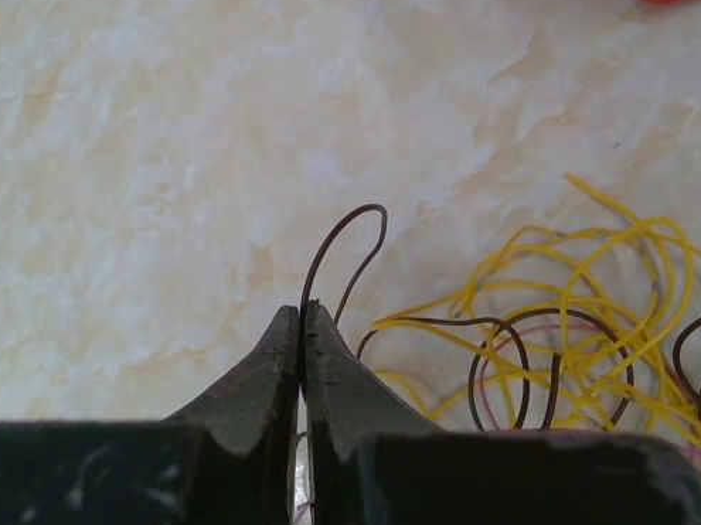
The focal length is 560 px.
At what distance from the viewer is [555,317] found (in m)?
0.198

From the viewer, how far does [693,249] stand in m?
0.185

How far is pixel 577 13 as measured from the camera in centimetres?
21.1

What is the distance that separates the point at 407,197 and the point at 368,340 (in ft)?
0.196

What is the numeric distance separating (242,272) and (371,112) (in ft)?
0.302

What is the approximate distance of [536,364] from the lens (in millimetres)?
198

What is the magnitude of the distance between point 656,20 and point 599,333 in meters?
0.113

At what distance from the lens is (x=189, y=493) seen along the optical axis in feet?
0.102

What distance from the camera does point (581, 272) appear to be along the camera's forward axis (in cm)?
19.7

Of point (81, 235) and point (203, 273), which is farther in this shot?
point (81, 235)

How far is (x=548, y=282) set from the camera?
20.0 centimetres

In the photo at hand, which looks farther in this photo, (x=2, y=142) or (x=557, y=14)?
(x=2, y=142)

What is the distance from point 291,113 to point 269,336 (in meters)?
0.162

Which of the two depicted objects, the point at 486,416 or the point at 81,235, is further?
the point at 81,235

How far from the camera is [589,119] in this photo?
0.204m

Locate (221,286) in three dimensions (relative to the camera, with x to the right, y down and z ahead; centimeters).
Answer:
(-6.0, 1.1, 25.7)

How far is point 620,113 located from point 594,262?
0.178ft

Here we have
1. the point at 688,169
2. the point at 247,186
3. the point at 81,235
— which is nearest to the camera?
the point at 688,169

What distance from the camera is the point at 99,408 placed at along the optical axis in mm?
275

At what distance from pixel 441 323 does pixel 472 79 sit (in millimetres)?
98

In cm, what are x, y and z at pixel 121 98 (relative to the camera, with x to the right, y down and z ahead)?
(-13.1, -9.3, 30.5)

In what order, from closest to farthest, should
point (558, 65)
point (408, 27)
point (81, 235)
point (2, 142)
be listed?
point (558, 65) → point (408, 27) → point (81, 235) → point (2, 142)

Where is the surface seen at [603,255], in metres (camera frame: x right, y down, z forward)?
(0.087, -0.003, 0.195)
